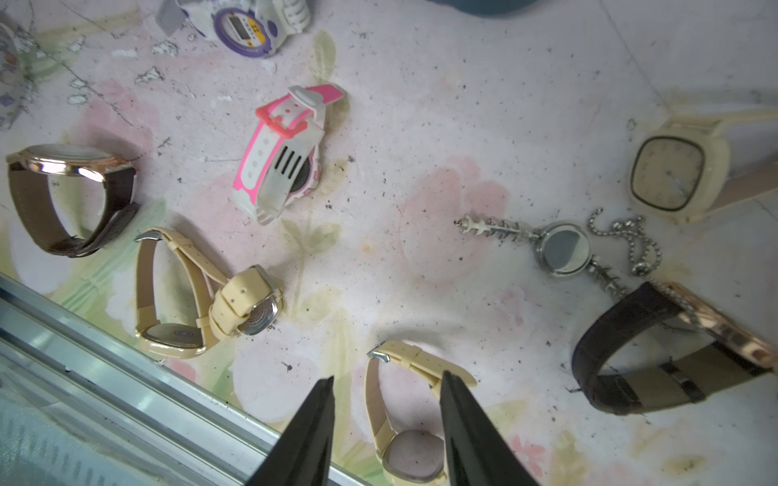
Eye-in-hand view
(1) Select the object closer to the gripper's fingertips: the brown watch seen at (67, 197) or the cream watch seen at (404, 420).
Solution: the cream watch
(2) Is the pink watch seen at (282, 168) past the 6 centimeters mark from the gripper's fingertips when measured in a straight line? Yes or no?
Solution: yes
